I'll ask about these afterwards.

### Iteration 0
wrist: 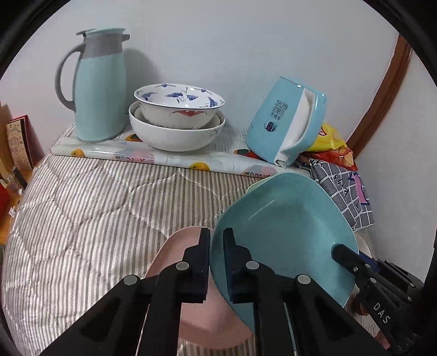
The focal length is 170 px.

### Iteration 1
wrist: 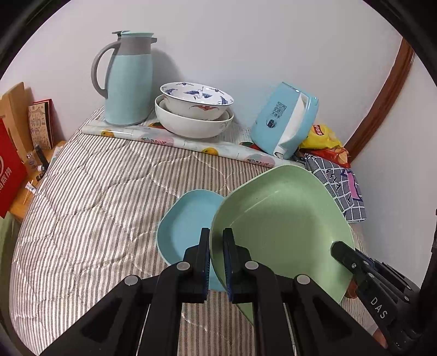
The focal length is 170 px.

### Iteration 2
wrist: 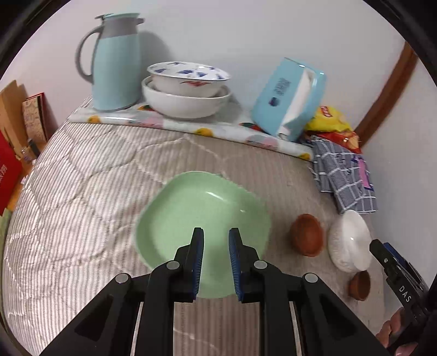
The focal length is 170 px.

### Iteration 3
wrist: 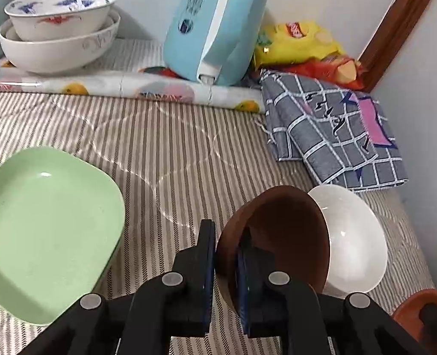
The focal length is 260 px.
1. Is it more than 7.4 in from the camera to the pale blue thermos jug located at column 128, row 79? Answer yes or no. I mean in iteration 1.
yes
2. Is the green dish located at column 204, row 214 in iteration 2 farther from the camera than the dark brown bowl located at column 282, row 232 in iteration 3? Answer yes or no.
yes
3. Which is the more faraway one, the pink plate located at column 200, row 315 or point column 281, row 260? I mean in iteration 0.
the pink plate located at column 200, row 315
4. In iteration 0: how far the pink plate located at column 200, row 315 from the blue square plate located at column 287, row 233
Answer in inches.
about 5.5 in
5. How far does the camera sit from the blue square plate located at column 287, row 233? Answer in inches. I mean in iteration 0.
about 5.9 in
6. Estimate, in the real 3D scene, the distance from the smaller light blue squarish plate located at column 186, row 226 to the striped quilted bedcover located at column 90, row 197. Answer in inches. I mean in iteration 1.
about 7.0 in
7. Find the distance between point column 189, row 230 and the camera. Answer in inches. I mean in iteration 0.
about 8.0 in
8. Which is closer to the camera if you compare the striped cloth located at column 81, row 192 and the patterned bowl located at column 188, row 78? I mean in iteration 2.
the striped cloth
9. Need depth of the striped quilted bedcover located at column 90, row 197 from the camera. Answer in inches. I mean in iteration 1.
about 9.2 in
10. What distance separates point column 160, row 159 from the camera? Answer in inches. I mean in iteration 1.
about 13.0 in
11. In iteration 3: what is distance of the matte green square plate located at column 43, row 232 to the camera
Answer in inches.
about 7.6 in
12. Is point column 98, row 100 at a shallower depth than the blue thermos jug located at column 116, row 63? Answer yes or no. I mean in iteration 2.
no
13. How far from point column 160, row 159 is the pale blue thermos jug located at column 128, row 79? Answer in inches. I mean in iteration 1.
about 7.9 in
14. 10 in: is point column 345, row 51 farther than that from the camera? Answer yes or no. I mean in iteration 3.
yes
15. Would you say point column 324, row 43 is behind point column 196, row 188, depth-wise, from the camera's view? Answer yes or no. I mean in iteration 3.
yes
